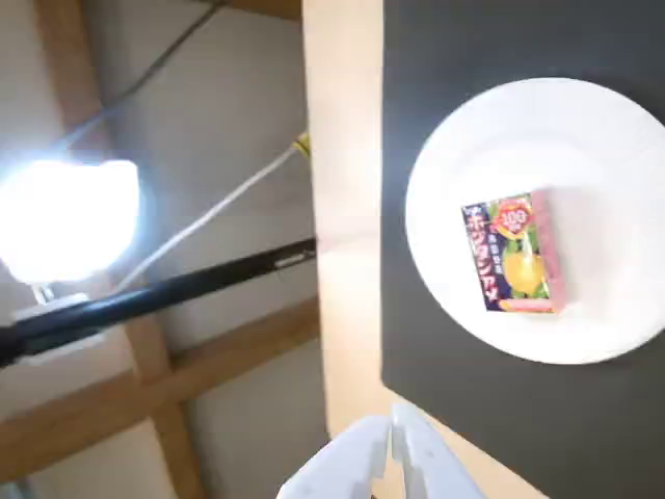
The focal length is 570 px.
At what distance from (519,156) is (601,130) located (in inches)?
2.31

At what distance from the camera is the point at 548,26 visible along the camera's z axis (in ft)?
0.930

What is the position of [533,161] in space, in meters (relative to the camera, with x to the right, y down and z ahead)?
(0.091, -0.048, 0.314)

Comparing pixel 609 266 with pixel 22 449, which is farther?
pixel 22 449

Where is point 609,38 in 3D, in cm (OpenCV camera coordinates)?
(12.3, -10.8, 25.6)

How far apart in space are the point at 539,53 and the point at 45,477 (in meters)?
0.837

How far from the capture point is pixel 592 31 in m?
0.262

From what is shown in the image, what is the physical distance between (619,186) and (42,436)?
774mm

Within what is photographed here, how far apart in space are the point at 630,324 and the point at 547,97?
5.35 inches

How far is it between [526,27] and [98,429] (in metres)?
0.757

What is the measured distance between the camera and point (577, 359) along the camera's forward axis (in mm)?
323

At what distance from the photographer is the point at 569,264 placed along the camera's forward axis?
0.316m

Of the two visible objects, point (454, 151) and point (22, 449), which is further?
point (22, 449)

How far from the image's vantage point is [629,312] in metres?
0.291

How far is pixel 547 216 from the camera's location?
31.6 cm

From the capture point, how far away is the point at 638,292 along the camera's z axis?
284 millimetres

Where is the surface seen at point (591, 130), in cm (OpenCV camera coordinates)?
(11.6, -6.2, 27.9)

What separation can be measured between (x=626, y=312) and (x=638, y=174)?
0.260ft

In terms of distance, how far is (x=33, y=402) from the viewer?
650mm

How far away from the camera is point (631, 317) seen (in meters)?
0.290
